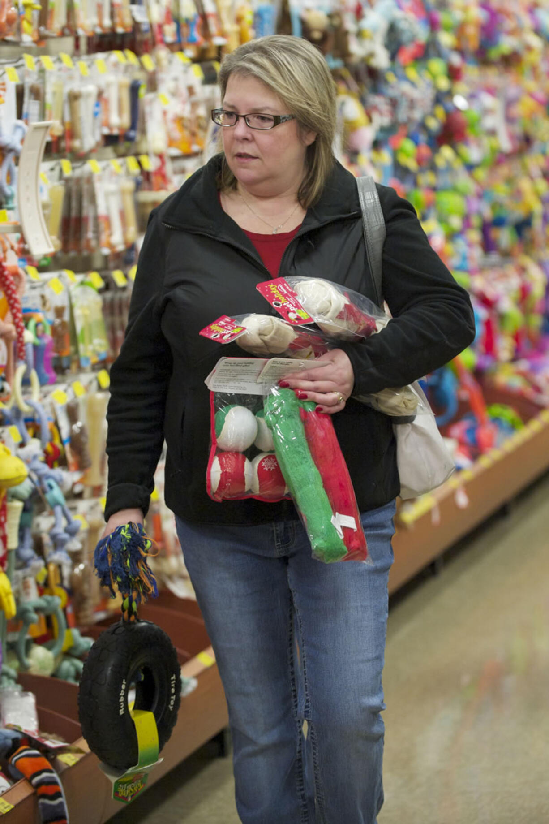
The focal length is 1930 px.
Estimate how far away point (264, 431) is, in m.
3.016
